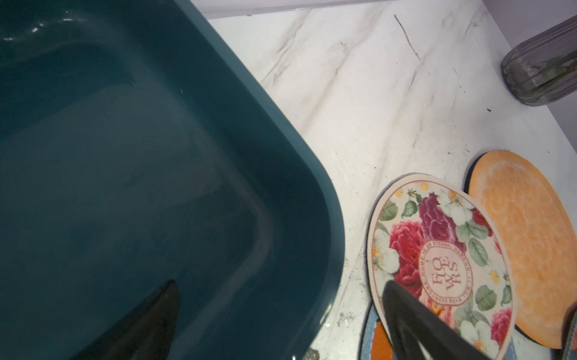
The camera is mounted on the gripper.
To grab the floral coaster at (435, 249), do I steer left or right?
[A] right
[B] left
[A] right
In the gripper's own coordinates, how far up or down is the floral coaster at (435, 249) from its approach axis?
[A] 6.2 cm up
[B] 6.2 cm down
[B] 6.2 cm down
